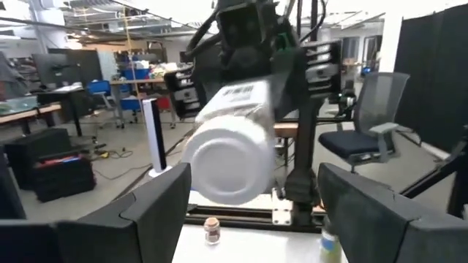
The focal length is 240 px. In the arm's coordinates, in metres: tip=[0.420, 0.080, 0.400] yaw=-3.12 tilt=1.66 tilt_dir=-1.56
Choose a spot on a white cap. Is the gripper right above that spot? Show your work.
White cap: pixel (230, 164)
Going straight down, the gripper lands at: (257, 174)
Error right in the image ≈ -0.012 m
Error up in the image ≈ 0.000 m
Image right, in the arm's axes = (cos(yaw), sin(yaw)) = (cos(-3.12), sin(-3.12)) = (-1.000, -0.022)
Image up, in the arm's axes = (-sin(yaw), cos(yaw)) = (0.022, -1.000)
Move = error right * image right + error up * image up = -0.012 * (-1.000, -0.022) + 0.000 * (0.022, -1.000) = (0.012, 0.000) m
Target = tip + move = (0.420, 0.080) + (0.012, 0.000) = (0.432, 0.080) m
Distance to move = sqrt(0.012^2 + 0.000^2) = 0.012 m
Lined up (within 0.02 m)? 0.012 < 0.02, so yes
